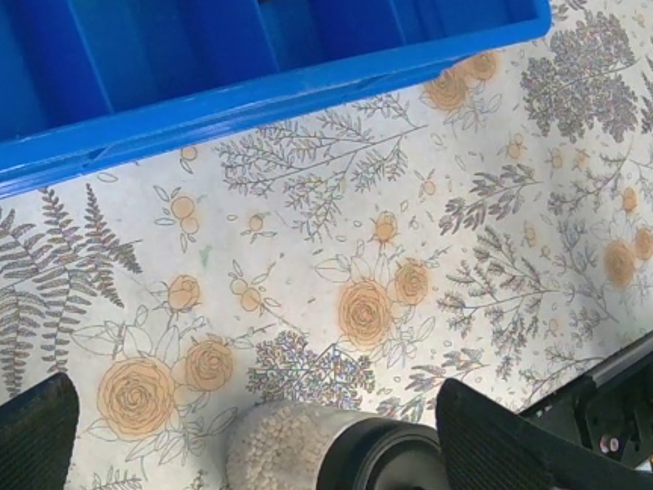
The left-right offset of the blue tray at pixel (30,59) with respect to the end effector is 4.2 inches left.
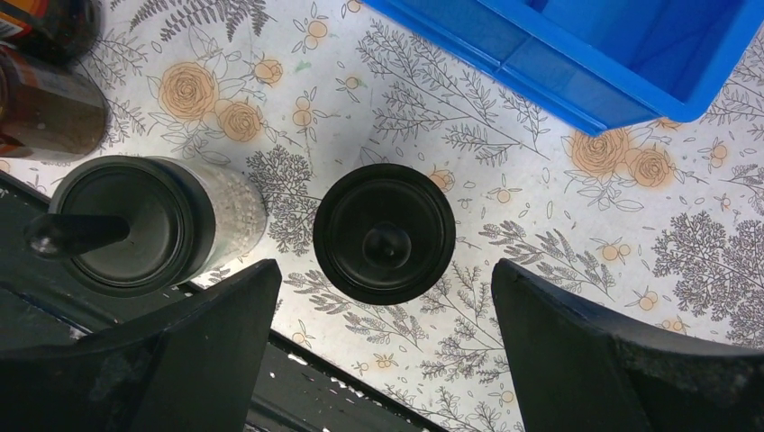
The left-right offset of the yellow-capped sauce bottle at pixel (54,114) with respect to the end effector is 7.4 inches left.
